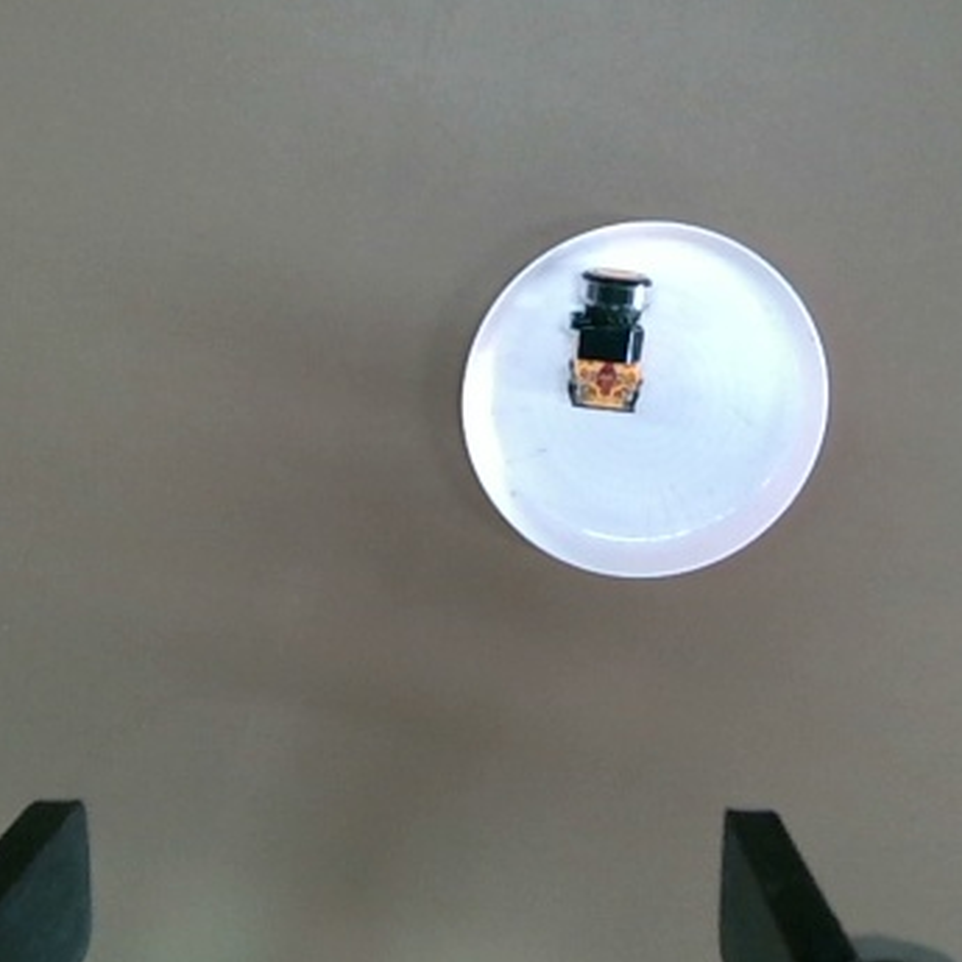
How far in the gripper's pointing direction does the small black orange-topped switch near [606, 355] lie beyond the fingertips (cm)? Answer in JSON.
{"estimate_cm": 37.4}
Where does the small black orange-topped switch near [606, 355] lie vertically with respect to the gripper's line of approach, according to the wrist camera (cm)? Answer in JSON. Positive means down.
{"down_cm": -5.9}
left shift needed to align gripper with the small black orange-topped switch near [606, 355]? Answer in JSON.
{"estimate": false}
